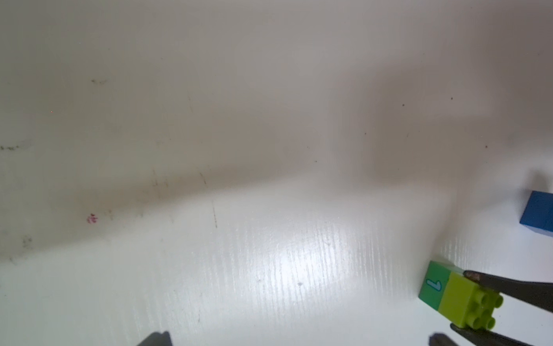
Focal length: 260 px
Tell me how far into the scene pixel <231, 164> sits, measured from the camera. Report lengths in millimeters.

152

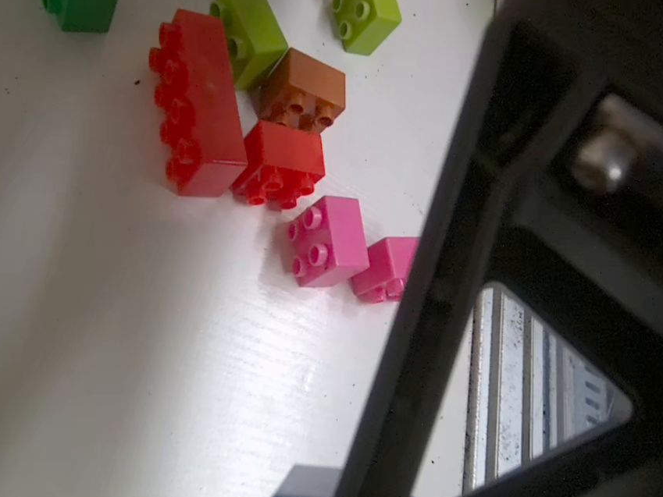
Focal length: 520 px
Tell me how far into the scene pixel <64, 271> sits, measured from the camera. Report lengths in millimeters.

194

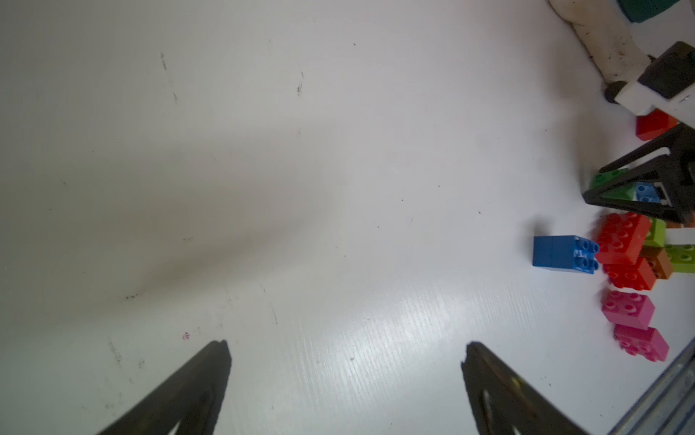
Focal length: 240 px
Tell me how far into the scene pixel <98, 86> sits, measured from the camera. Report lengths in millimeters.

163

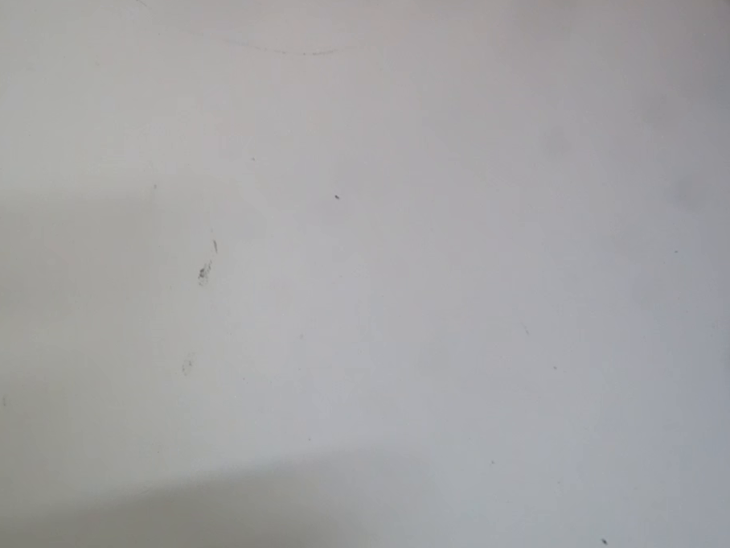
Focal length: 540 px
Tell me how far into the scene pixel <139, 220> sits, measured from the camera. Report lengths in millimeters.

190

